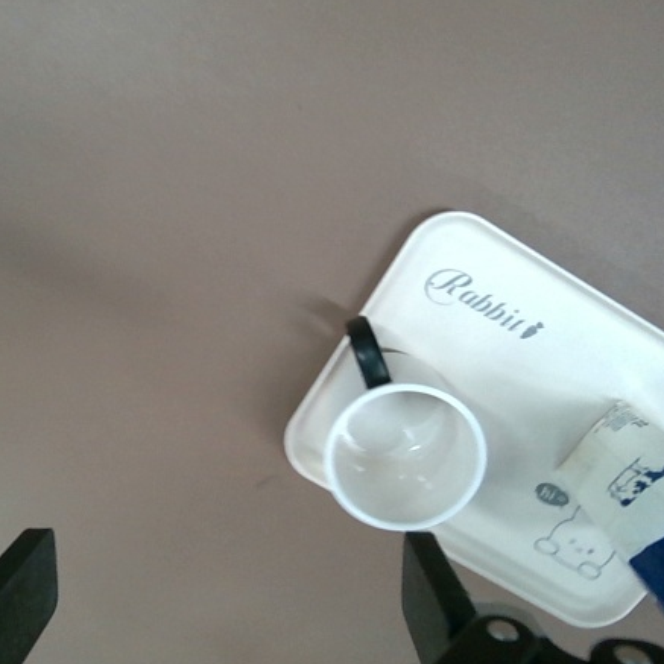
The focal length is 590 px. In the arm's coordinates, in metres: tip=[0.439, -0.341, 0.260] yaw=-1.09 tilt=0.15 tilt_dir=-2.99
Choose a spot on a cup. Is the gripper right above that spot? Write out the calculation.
Cup: pixel (404, 455)
Going straight down, the gripper lands at: (270, 341)
Gap right in the image ~ 0.099 m
Gap up in the image ~ -0.087 m
Image right, in the arm's axes = (cos(yaw), sin(yaw)) = (cos(-1.09), sin(-1.09)) = (0.462, -0.887)
Image up, in the arm's axes = (-sin(yaw), cos(yaw)) = (0.887, 0.462)
Move = gap right * image right + gap up * image up = 0.099 * (0.462, -0.887) + (-0.087) * (0.887, 0.462) = (-0.031, -0.128) m
New position = tip + move = (0.439, -0.341) + (-0.031, -0.128) = (0.408, -0.469) m
Distance to move = sqrt((-0.031)**2 + (-0.128)**2) = 0.132 m
Lined up (within 0.02 m)? 0.132 >= 0.02, so no
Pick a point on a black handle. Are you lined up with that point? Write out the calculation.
Black handle: pixel (368, 350)
Going straight down, the gripper lands at: (270, 341)
Gap right in the image ~ 0.062 m
Gap up in the image ~ 0.011 m
Image right, in the arm's axes = (cos(yaw), sin(yaw)) = (cos(-1.09), sin(-1.09)) = (0.462, -0.887)
Image up, in the arm's axes = (-sin(yaw), cos(yaw)) = (0.887, 0.462)
Move = gap right * image right + gap up * image up = 0.062 * (0.462, -0.887) + 0.011 * (0.887, 0.462) = (0.038, -0.050) m
New position = tip + move = (0.439, -0.341) + (0.038, -0.050) = (0.477, -0.391) m
Distance to move = sqrt(0.038**2 + (-0.050)**2) = 0.063 m
Lined up (within 0.02 m)? 0.063 >= 0.02, so no
